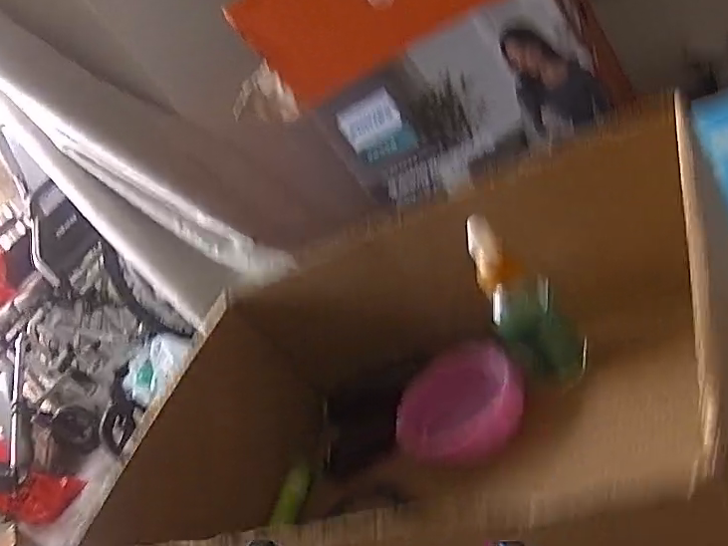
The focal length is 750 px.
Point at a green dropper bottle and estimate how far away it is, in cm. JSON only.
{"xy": [541, 339], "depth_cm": 39.4}
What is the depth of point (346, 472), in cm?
46.4
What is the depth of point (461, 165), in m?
1.199
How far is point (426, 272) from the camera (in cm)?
43.8
